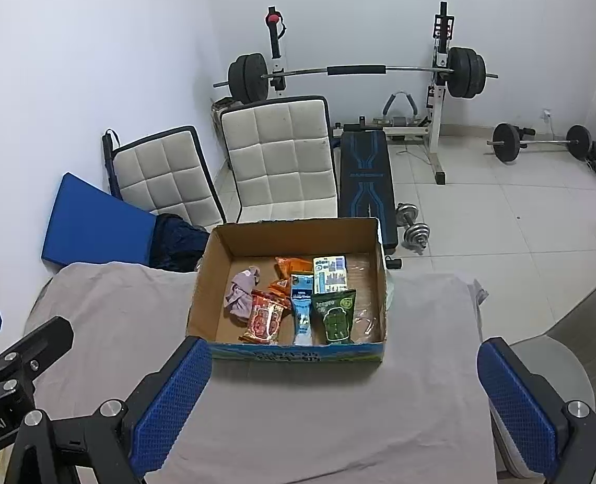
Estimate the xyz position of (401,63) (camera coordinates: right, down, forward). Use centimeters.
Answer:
(63.6, -117.3, 179.0)

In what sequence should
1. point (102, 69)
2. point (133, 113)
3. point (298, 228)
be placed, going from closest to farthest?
1. point (298, 228)
2. point (102, 69)
3. point (133, 113)

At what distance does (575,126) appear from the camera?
1.738 meters

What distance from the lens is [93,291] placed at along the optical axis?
72.7cm

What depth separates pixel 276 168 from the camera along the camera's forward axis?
1203 mm

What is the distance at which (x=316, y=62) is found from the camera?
1868mm

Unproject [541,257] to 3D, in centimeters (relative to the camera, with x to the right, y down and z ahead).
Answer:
(128.1, 8.1, 134.5)

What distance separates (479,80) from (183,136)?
1.512 meters

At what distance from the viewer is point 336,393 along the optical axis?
0.498 m

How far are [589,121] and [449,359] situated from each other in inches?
106.50

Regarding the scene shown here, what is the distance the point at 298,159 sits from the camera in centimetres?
116.8

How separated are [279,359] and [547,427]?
512mm

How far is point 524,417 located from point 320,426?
47.3 cm

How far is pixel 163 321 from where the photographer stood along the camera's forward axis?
64.9 cm

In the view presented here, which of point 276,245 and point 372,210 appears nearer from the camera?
point 276,245

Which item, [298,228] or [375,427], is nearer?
[375,427]

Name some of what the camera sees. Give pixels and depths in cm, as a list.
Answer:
- grey-clothed table [336, 424]: 46.2 cm
- white-blue packet [330, 268]: 60.1 cm
- cardboard box [204, 288]: 58.8 cm
- red snack pack [265, 322]: 56.3 cm
- crumpled mauve cloth [241, 292]: 60.8 cm
- barbell rack [357, 71]: 161.0 cm

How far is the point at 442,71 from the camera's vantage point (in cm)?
151.2
